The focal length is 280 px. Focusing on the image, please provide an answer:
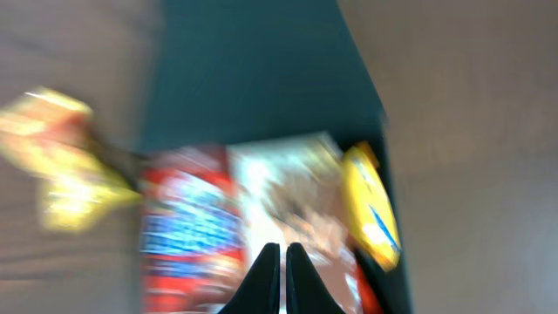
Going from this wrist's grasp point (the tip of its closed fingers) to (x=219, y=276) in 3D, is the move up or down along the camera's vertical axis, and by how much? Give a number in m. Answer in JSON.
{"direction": "down", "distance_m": 0.055}

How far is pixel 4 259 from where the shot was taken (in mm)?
277

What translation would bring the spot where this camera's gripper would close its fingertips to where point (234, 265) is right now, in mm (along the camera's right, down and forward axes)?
(-34, 48, 117)

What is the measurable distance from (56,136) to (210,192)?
0.560ft

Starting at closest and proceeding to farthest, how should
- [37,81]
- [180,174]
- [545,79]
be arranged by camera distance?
[180,174] → [37,81] → [545,79]

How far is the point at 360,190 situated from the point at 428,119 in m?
0.155

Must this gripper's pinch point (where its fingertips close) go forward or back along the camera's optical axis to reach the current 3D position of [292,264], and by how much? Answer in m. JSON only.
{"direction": "back", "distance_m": 0.020}

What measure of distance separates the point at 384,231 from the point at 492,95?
234 millimetres

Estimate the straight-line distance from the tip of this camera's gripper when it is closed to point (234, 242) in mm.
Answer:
131

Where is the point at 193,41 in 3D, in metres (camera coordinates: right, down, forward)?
(-0.094, -0.123, 0.300)

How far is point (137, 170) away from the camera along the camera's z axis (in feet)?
0.966

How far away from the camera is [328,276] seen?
219mm

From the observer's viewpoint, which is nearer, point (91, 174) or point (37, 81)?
point (91, 174)

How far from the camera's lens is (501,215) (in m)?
0.304

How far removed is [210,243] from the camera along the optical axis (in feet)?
0.711

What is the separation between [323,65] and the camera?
275 millimetres

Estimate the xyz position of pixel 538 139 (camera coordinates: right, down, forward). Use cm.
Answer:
(29.2, -2.0, 31.8)

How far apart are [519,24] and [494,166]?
0.178m

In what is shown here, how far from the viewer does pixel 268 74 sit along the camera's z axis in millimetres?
269

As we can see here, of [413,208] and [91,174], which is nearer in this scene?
[91,174]

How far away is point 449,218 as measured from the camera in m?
0.301

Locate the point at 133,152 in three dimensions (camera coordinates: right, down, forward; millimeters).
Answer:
(-155, -5, 297)

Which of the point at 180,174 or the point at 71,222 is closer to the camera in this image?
the point at 180,174

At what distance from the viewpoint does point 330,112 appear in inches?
9.56

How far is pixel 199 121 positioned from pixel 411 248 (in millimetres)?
247

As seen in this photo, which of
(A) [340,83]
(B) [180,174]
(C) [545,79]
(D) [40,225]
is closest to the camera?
(B) [180,174]

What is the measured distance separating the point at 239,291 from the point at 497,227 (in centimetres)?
34.4
